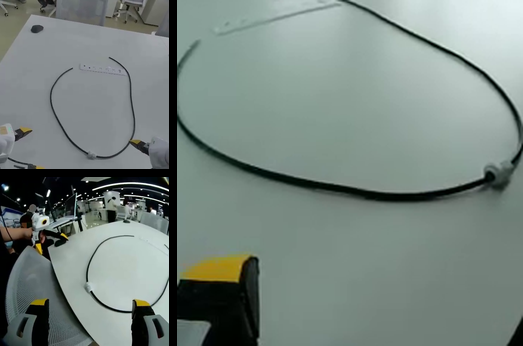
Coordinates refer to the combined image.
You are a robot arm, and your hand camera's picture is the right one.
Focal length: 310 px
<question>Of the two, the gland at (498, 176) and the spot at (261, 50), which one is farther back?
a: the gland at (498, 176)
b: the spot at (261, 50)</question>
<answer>b</answer>
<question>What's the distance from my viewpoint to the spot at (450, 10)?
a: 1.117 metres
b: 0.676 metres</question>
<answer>b</answer>
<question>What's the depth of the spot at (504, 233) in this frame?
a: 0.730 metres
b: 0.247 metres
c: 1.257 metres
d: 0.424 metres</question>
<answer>b</answer>
